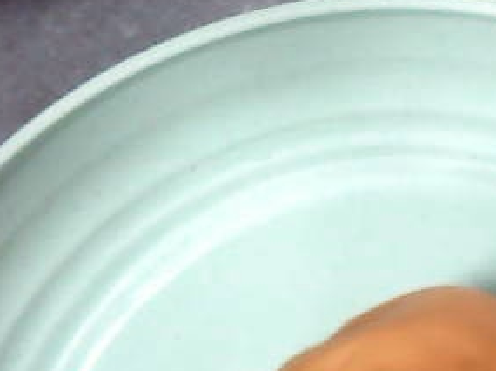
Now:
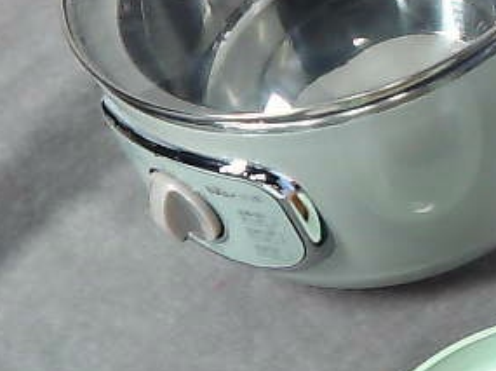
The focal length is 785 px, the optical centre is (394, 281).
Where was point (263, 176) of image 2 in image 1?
out of view
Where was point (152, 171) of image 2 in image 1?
out of view
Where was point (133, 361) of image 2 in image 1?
out of view
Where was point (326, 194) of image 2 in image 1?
out of view
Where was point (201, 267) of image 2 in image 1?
out of view
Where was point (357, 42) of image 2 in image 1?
out of view
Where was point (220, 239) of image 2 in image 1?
out of view
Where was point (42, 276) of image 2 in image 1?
out of view
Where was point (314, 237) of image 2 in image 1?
out of view
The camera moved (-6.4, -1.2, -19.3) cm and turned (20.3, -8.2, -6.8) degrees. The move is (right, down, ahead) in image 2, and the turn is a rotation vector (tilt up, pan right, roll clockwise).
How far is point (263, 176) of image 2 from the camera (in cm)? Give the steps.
Same point in image 1: out of view, so can't triangulate
Depth by eye ≈ 30.8 cm
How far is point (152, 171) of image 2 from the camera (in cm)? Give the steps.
Same point in image 1: out of view, so can't triangulate
Depth by eye ≈ 33.9 cm
